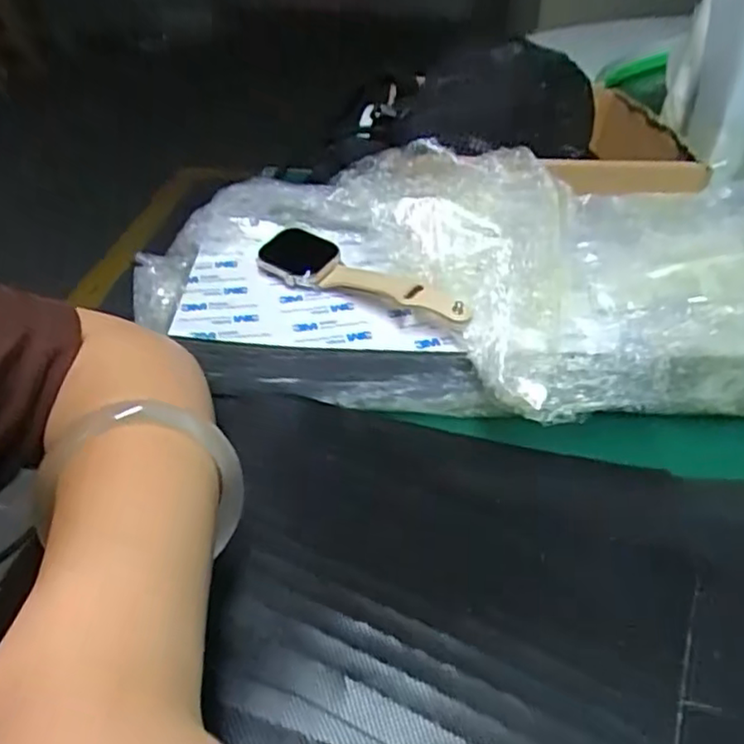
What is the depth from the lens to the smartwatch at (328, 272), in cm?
35.1
